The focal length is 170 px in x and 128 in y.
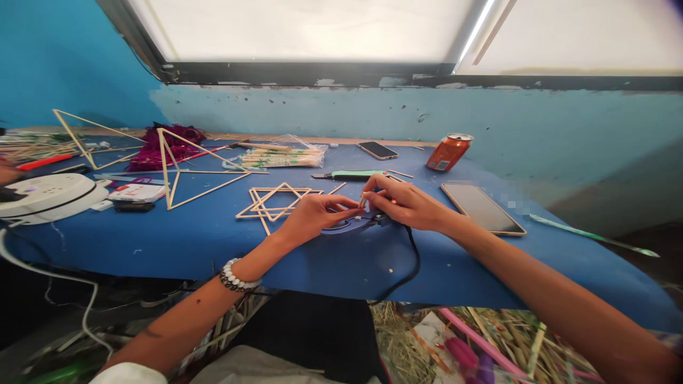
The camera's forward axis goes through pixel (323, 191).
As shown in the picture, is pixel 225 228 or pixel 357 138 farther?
pixel 357 138

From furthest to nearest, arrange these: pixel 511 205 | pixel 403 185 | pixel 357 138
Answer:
pixel 357 138 → pixel 511 205 → pixel 403 185

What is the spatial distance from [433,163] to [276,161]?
423 mm

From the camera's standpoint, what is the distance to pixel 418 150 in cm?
57.1

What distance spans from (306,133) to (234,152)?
1.059ft

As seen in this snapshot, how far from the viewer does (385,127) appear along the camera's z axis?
0.677 metres

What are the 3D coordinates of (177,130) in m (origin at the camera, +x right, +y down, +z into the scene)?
(-0.535, -0.296, 0.618)

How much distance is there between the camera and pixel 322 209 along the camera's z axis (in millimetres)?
245

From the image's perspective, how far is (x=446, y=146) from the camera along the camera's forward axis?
0.410 metres

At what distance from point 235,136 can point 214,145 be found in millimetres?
122

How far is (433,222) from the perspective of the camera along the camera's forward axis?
0.212m

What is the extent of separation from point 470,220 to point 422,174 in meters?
0.259

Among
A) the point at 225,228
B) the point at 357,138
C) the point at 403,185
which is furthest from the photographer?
the point at 357,138

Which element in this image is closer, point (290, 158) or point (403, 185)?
point (403, 185)

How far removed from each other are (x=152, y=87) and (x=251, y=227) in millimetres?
867

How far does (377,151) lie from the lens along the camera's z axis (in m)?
0.555

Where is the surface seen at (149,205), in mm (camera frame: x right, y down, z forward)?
(-349, 35, 338)

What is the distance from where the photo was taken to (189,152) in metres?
0.542

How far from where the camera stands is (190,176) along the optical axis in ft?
1.428

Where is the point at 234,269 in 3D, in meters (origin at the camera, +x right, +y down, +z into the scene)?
(-0.116, 0.133, 0.220)

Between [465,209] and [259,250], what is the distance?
38.6cm

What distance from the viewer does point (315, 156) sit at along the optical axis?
1.556 feet

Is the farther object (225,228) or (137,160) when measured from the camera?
(137,160)
